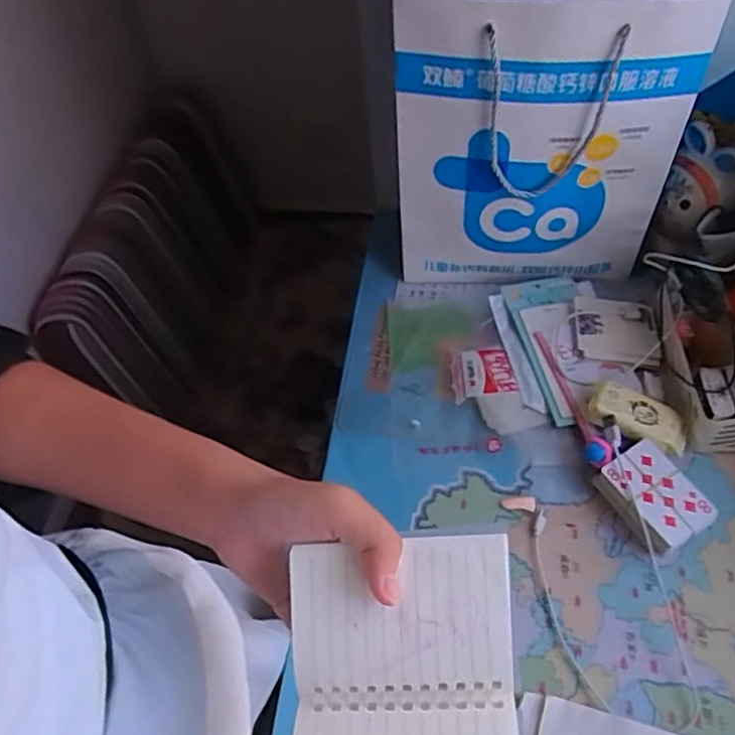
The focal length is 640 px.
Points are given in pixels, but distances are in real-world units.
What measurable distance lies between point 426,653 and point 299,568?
7.2cm

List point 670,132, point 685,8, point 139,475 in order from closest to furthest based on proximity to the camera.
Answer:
point 139,475, point 685,8, point 670,132

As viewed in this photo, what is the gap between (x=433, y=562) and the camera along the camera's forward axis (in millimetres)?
306

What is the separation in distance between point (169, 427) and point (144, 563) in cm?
9.7

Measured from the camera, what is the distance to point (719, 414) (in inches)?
21.48

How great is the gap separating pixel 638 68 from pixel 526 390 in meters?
0.30

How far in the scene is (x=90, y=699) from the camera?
0.29m

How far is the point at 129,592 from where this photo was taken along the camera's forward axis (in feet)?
1.20

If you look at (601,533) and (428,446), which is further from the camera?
(428,446)

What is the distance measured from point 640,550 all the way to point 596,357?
193mm

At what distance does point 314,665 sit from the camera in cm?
30.7

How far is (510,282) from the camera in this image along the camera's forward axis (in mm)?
718

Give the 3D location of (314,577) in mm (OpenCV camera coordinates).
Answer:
(-24, 99, 307)

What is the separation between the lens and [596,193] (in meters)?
0.61

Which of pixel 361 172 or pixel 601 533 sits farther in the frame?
pixel 361 172

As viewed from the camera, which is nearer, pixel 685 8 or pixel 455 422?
pixel 685 8

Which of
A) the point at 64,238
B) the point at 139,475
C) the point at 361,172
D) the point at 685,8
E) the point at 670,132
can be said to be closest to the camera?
the point at 139,475

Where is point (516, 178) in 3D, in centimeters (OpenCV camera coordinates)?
(14.0, -17.6, 59.4)

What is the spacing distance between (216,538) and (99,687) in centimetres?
8.0

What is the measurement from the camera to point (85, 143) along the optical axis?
127.6cm

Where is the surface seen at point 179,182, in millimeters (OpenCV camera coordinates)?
(-390, -387, 1393)

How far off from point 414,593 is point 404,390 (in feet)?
1.20

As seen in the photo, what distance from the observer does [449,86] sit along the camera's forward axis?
53.6cm
